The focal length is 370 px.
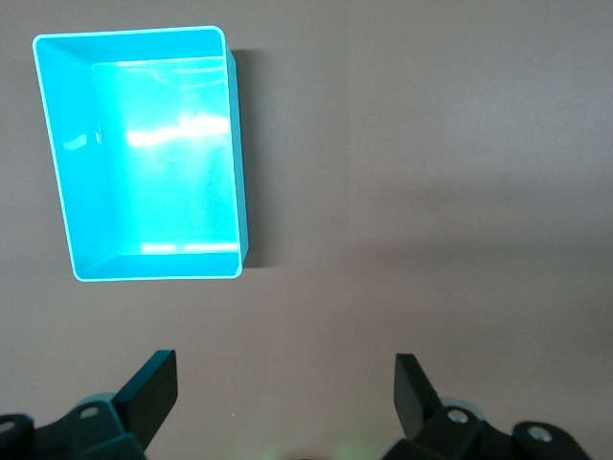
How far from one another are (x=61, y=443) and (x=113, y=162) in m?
0.568

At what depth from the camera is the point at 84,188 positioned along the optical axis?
1.769 feet

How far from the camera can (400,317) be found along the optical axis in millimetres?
626

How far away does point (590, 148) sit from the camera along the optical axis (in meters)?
0.560

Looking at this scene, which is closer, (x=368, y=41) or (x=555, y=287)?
(x=368, y=41)

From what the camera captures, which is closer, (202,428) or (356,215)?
(356,215)

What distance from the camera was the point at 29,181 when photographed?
0.592m

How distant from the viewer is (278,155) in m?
0.574

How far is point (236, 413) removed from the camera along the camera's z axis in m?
0.675

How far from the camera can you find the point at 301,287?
619 millimetres

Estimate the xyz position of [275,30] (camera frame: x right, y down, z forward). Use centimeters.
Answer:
(-5.0, -29.6, 53.6)

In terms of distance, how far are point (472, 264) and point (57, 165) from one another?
2.057 feet

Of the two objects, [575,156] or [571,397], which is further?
[571,397]

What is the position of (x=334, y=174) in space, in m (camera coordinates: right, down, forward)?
(0.039, -0.092, 0.578)

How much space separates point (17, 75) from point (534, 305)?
0.896 meters

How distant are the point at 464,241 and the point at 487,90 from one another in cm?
23.0

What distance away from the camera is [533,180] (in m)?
0.572
